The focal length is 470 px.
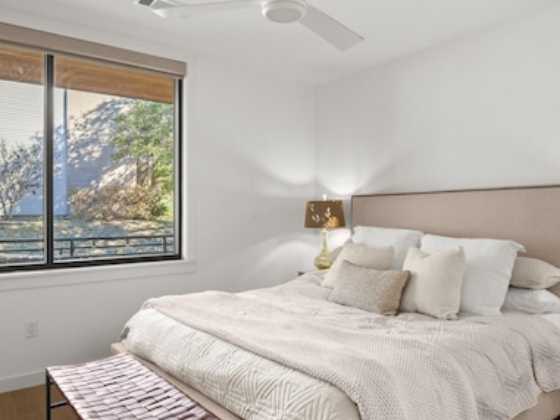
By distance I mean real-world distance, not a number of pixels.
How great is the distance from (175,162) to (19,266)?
4.61 ft

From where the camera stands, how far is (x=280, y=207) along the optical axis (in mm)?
4588

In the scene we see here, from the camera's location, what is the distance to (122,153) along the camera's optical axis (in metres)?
3.79

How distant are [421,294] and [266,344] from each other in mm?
1049

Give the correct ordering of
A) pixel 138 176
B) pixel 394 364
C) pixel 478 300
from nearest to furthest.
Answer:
pixel 394 364 < pixel 478 300 < pixel 138 176

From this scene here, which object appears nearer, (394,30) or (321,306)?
(321,306)

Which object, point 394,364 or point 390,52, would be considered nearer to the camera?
point 394,364

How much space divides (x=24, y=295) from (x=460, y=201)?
3088mm

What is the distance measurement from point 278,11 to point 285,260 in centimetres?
279

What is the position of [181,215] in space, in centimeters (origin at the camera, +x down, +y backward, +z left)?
(4, -402, 83)

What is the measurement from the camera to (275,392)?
5.72 ft

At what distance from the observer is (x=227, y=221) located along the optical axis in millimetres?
4214

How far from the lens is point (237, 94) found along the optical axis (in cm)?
430

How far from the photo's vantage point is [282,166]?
4613 millimetres

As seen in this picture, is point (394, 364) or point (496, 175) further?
point (496, 175)

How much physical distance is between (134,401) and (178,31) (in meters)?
2.62

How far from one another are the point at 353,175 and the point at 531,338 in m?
2.40

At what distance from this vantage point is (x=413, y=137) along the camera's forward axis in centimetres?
389

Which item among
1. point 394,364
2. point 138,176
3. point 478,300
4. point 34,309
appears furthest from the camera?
point 138,176

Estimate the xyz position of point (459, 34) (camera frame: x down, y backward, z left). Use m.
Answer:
(-1.31, -3.47, -1.34)

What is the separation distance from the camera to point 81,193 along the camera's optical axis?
11.8 feet

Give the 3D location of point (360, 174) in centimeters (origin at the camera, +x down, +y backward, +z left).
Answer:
(-33, -436, -75)

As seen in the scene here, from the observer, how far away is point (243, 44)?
149 inches
